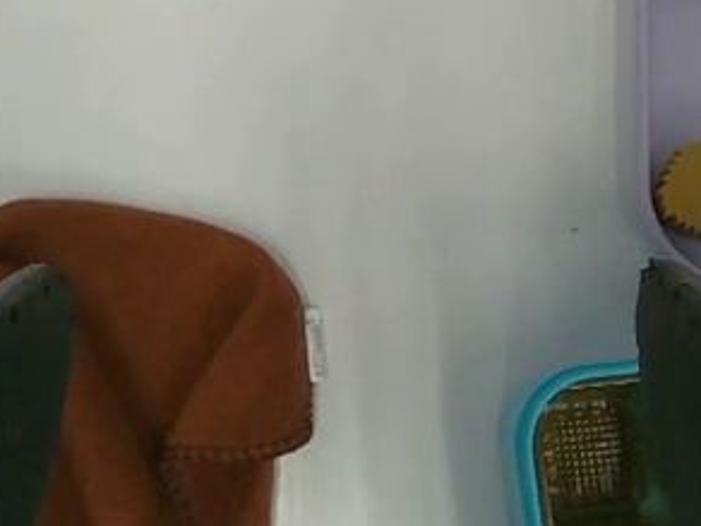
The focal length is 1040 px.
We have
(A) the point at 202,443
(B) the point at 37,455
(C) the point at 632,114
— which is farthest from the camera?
(C) the point at 632,114

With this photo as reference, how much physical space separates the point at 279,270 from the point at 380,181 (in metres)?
0.05

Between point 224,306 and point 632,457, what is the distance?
13.3 centimetres

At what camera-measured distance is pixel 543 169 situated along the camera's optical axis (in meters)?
0.35

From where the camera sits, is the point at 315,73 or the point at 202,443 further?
the point at 315,73

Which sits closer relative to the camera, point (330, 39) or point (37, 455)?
point (37, 455)

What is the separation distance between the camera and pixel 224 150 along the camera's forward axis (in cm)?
35.2

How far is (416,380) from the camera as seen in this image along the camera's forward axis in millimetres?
340

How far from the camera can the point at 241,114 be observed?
35.3 cm

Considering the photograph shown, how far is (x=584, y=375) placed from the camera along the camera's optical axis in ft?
0.92

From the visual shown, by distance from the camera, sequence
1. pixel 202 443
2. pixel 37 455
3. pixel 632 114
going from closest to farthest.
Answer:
pixel 37 455 < pixel 202 443 < pixel 632 114

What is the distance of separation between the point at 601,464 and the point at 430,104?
12.8cm

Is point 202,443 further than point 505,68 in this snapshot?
No

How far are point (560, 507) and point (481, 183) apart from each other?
0.353 feet

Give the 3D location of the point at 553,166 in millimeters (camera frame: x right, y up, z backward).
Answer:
(68, 33, -345)

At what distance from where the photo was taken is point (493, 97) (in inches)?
13.75

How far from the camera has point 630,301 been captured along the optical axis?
339 mm

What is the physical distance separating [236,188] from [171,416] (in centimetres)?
7.7

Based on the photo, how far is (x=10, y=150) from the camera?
35.7 cm

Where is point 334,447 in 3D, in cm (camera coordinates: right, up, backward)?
(-0.5, -5.8, -33.9)

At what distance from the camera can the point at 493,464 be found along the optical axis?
1.100ft

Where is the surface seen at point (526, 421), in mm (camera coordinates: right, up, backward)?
(47, -41, -280)

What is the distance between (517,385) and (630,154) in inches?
3.36
